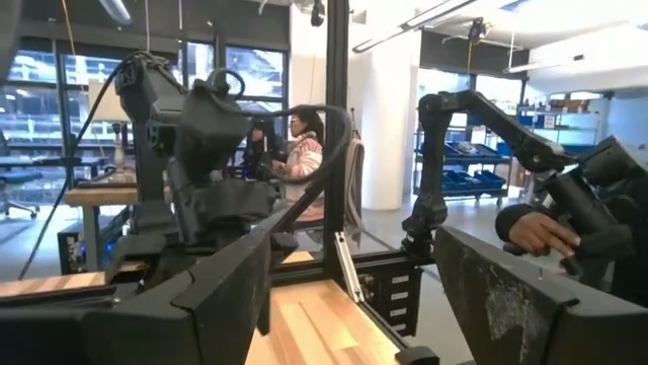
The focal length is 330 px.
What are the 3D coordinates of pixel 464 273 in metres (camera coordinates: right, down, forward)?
(0.037, 0.024, 0.088)

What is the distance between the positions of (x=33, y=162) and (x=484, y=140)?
19.289 feet

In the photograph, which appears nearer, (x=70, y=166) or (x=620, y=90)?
(x=70, y=166)

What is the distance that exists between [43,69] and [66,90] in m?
0.307

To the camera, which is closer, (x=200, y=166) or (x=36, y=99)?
(x=200, y=166)

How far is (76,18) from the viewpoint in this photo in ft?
12.678

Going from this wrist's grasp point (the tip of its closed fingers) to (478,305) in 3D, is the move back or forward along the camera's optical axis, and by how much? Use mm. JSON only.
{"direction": "back", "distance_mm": 28}

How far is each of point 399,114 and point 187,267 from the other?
4604 millimetres

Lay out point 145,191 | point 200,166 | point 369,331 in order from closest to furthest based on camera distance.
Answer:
point 200,166 → point 369,331 → point 145,191

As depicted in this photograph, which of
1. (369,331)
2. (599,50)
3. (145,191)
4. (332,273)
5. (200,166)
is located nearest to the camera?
(200,166)

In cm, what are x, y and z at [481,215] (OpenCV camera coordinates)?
(207.3, 39.5, 436.1)

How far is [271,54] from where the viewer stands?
4.632 metres

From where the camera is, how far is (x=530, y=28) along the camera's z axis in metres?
4.573

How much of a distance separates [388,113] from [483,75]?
5.704ft

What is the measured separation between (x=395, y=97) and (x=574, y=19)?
97.46 inches

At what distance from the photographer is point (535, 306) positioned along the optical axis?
0.207 ft

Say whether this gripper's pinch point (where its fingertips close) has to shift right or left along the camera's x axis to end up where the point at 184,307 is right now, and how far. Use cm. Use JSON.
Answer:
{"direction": "left", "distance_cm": 3.5}

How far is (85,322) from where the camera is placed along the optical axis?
0.113 feet

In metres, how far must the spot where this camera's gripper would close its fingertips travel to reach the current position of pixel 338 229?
0.611

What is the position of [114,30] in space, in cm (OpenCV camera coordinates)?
(-260.2, -190.5, 399.2)

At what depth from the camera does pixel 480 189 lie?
15.824ft

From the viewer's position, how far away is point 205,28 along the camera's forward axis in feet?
14.535

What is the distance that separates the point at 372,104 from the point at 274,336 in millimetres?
4406

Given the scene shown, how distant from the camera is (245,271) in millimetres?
81

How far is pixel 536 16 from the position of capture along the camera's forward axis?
167.67 inches

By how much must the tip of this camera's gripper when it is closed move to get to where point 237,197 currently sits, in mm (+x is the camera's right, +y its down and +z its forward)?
(-91, -9, 189)
